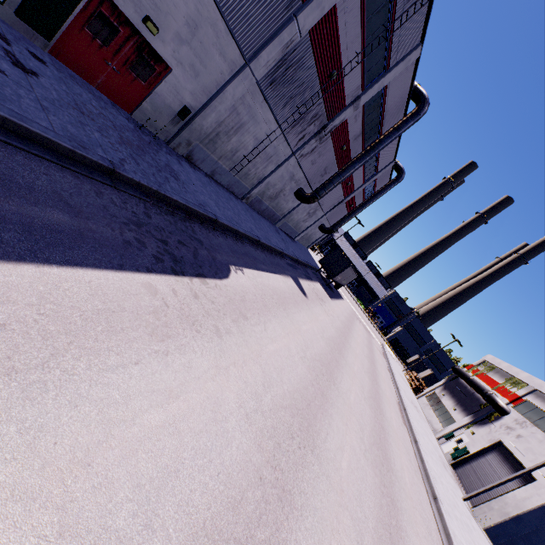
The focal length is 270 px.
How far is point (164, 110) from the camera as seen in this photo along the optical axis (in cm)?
1129

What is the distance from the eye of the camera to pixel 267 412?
6125mm

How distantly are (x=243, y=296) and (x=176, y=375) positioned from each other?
484 centimetres

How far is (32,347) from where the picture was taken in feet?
10.1

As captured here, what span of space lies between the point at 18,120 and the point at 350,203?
35.7 metres

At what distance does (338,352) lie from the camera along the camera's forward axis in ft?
52.2

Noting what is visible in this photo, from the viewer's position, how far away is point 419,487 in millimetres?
12211

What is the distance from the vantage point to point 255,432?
5.36 metres

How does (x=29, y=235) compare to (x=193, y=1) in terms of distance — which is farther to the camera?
(x=193, y=1)

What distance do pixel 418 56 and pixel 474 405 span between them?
32.2 metres

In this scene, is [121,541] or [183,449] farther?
[183,449]

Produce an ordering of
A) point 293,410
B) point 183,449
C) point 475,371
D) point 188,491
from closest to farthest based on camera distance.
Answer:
point 188,491
point 183,449
point 293,410
point 475,371

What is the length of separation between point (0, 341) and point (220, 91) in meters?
12.4

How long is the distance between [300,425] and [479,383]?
32.1 m

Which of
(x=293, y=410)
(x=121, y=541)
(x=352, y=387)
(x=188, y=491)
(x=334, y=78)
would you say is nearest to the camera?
(x=121, y=541)

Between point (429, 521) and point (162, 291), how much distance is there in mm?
13267

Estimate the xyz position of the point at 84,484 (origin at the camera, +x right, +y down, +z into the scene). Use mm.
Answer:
(-1867, 2112, 2709)

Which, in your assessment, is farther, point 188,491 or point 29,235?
point 29,235

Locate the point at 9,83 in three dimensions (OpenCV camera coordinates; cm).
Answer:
(-524, -376, 544)

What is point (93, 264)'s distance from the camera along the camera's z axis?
15.2 feet

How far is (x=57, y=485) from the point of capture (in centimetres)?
254

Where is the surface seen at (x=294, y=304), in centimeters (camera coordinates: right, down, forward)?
(115, 170, 1448)

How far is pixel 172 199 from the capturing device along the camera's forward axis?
29.3 feet
